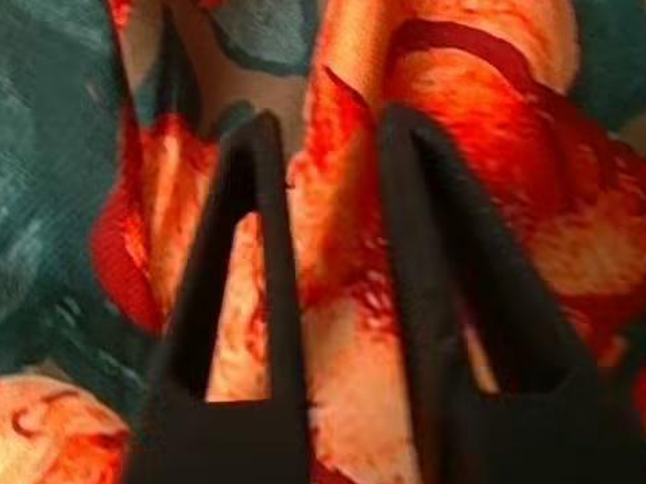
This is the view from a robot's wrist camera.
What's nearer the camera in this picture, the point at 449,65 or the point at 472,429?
point at 472,429

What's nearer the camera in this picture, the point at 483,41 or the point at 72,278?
point at 72,278

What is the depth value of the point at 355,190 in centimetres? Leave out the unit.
17.2

